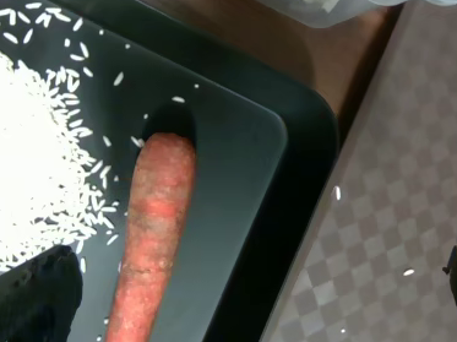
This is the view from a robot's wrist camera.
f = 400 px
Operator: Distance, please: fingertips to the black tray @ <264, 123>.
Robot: Approx. 12.3 cm
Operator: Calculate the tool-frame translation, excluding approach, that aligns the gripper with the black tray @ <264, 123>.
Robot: Right: 0.1 cm; down: 2.1 cm
